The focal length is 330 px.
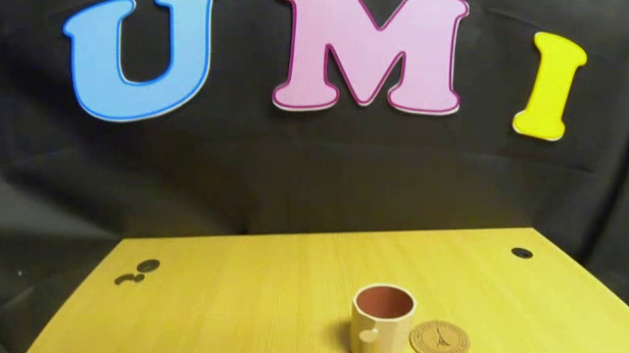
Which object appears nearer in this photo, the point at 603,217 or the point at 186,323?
the point at 186,323

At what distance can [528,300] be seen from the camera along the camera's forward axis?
1.505 ft

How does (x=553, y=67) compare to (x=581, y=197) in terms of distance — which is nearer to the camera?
(x=553, y=67)

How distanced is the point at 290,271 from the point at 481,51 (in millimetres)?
627

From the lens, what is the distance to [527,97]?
1.945 feet

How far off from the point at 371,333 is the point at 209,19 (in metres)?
0.60

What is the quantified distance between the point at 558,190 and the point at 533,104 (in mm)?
282

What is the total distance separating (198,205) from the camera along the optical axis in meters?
0.70

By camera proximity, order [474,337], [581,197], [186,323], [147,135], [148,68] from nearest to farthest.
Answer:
[474,337], [186,323], [148,68], [147,135], [581,197]

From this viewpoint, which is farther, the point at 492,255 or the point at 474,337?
the point at 492,255

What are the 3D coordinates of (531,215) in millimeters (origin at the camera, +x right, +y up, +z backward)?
(571, -87, -726)

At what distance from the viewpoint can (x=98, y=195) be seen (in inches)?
25.87

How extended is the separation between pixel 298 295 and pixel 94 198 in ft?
1.82

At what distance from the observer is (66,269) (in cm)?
61.1

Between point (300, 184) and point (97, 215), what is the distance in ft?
1.67

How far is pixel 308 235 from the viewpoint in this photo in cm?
73.7

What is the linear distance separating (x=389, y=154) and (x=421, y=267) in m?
0.27

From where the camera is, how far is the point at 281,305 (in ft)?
1.59

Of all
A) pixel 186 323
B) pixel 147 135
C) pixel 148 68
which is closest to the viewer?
pixel 186 323

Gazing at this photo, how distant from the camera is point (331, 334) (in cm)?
41.5

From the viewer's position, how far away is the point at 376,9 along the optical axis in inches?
20.49

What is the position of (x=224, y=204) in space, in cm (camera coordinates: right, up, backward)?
(-19.9, -6.4, -70.2)

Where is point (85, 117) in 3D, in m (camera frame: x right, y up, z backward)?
(-0.472, 0.173, -0.555)
